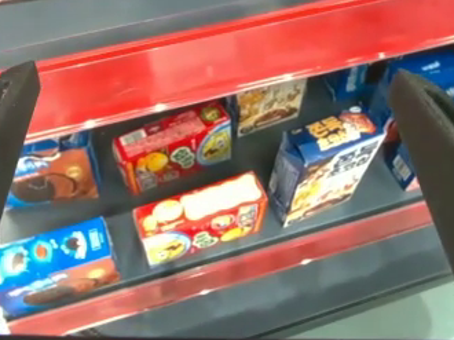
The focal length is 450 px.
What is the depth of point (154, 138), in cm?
59.3
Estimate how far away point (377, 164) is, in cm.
66.1
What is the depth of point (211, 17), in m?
0.259
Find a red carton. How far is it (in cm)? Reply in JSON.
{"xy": [182, 143], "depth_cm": 60.0}
